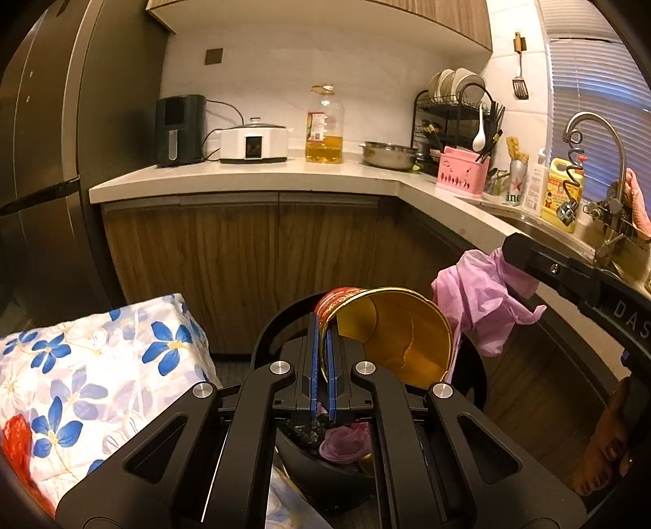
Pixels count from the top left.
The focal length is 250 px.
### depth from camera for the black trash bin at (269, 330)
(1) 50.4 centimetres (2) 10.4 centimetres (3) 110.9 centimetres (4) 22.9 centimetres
4

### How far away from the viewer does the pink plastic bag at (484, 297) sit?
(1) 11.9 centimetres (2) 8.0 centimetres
1

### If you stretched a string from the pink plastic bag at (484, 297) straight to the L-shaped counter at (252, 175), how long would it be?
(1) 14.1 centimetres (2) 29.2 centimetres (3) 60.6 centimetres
3

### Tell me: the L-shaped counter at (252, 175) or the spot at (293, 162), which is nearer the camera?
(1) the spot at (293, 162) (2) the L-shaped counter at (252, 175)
2

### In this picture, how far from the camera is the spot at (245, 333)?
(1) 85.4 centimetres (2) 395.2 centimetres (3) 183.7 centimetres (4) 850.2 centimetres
1

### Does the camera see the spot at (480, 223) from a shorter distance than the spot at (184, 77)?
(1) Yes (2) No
1

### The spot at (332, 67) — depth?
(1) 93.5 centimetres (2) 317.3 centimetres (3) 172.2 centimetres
1

